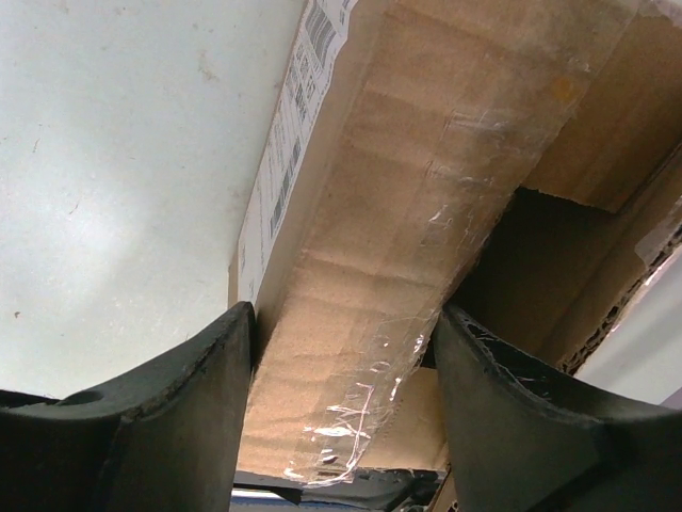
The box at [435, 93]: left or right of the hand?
Right.

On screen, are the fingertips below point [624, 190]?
Yes.

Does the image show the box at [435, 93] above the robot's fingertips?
Yes.

